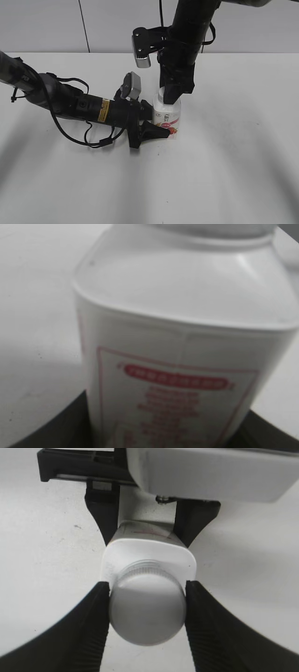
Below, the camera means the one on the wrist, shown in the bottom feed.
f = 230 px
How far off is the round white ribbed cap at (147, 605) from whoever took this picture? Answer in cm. 11.0cm
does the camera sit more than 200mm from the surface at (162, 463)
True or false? false
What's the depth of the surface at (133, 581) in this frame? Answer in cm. 10.7cm
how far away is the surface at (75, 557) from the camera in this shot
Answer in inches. 9.3in
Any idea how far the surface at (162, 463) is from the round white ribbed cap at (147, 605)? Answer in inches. 2.5in
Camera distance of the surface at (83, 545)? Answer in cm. 23.3cm
